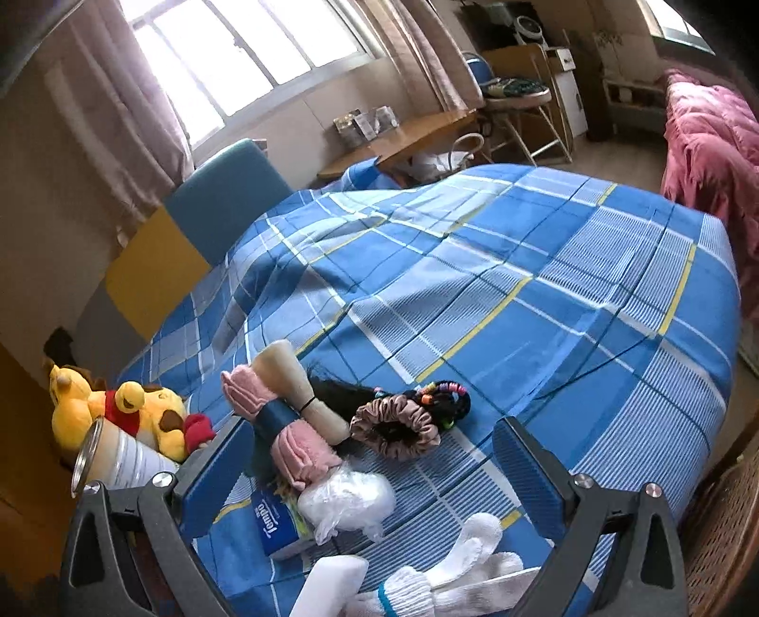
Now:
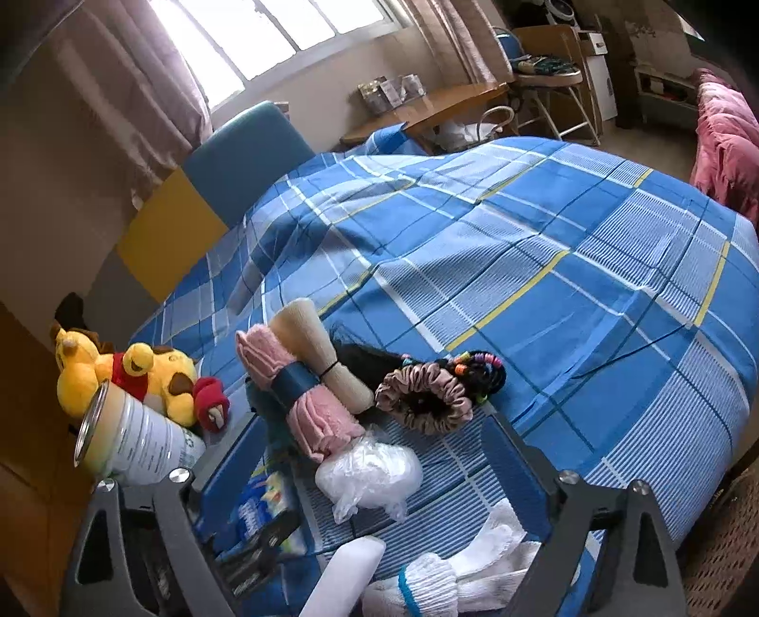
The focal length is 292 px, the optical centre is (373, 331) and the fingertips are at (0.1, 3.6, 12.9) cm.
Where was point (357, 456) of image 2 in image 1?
[334, 484]
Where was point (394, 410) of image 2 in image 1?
[368, 440]
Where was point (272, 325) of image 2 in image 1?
[253, 365]
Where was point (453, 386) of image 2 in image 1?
[419, 415]
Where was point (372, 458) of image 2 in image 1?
[347, 485]
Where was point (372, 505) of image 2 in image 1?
[351, 528]
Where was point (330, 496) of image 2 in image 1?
[311, 521]
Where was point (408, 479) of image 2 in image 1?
[381, 503]
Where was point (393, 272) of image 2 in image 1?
[366, 309]
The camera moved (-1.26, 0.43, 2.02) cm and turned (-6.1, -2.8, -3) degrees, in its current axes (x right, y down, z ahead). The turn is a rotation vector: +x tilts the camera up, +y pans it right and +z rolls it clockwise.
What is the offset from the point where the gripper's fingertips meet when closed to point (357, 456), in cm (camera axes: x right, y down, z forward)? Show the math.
Match in image 1: (334, 484)
Lens distortion: too large to triangulate
Estimated depth ≈ 18.9 cm
Right of the camera ≈ -1.1 cm
Down from the camera ≈ 8.7 cm
From the fingertips = (right, down, depth) − fingertips = (-1.1, 8.7, 18.9) − (0.1, 3.6, 12.9) = (-1.2, 5.1, 6.0) cm
Between the fingers? no
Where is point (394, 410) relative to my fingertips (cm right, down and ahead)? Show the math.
Match in image 1: (368, 440)
Lens distortion: small
With the camera's turn undone = (368, 440) rotated by (6.1, 2.8, 3) degrees = (377, 406)
Shift in x = 377 − 394 = -17 px
Pixels from centre = 377 − 373 = 4 px
Depth = (focal length × move right − pixels from centre × move ahead) ÷ shift = (292 × (-1.26) − 4 × 2.02) ÷ (-17) = (-367.92 − 8.08) ÷ (-17) = -376 ÷ (-17) = 22.1 cm
Right of the camera ≈ 1.7 cm
Down from the camera ≈ 6.2 cm
From the fingertips = (right, down, depth) − fingertips = (1.7, 6.2, 22.1) − (0.1, 3.6, 12.9) = (1.6, 2.6, 9.2) cm
Between the fingers? no
